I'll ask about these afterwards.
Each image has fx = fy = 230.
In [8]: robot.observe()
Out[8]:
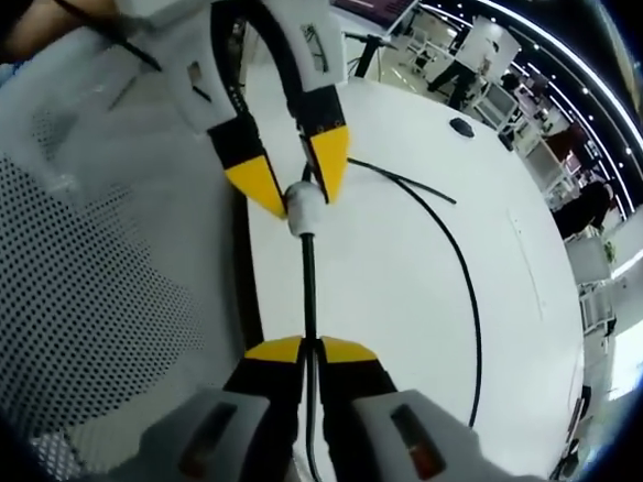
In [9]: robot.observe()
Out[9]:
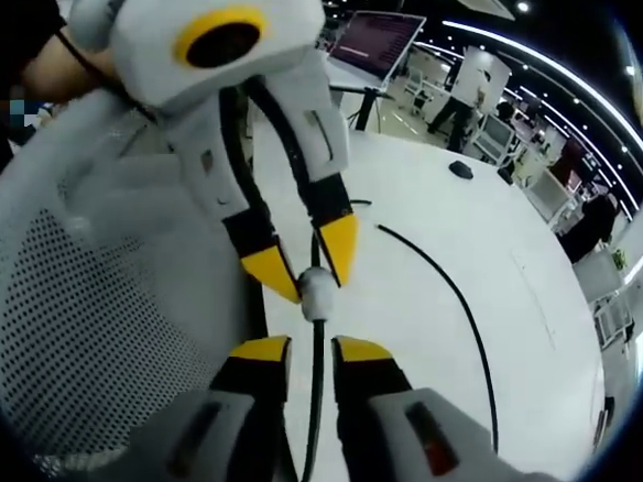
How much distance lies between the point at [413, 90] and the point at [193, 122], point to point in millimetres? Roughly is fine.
4878 mm
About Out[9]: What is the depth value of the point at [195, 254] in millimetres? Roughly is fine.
251 mm
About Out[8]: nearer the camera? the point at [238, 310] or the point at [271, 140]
The point at [238, 310]
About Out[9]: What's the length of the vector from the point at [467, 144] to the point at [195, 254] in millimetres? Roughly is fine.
3376 mm
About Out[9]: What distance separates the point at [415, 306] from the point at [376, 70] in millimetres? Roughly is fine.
554 mm
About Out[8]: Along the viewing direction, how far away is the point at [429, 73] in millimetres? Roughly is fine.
3131 mm
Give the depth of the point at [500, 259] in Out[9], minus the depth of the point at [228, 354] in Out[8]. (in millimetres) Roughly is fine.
226 mm
